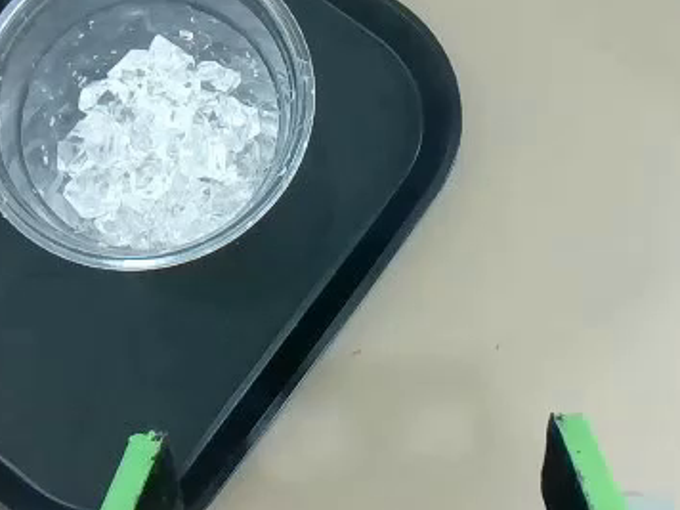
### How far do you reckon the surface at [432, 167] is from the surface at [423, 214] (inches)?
Around 0.8 in, point to point.

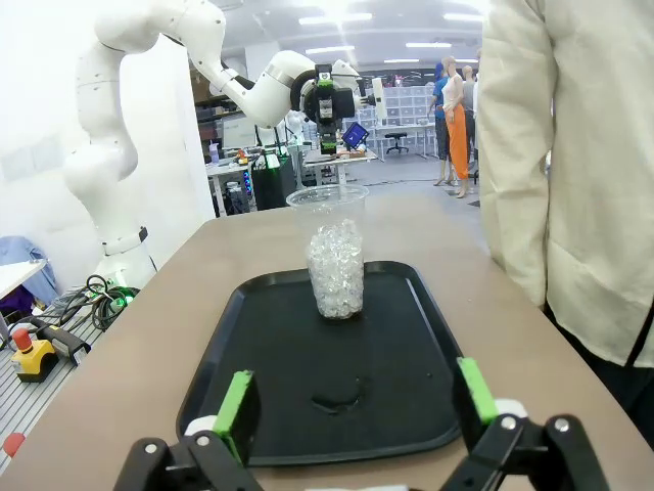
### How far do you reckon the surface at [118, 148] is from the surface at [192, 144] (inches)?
Around 46.8 in, point to point.

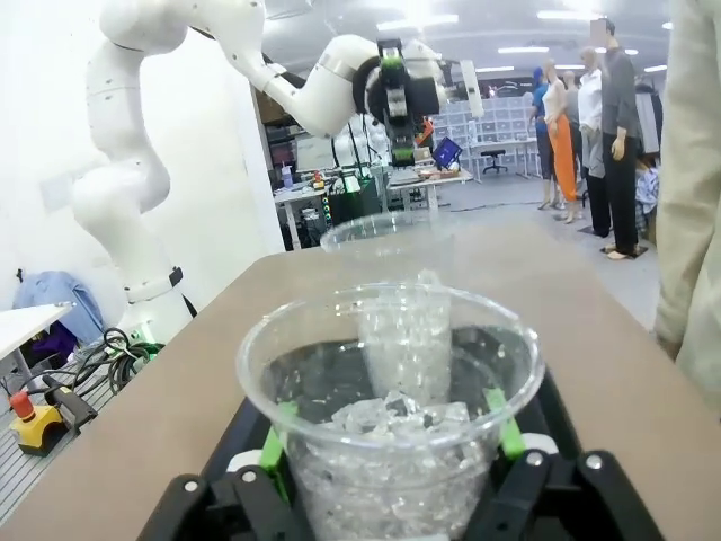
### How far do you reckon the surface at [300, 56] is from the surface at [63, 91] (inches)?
Around 148.1 in, point to point.

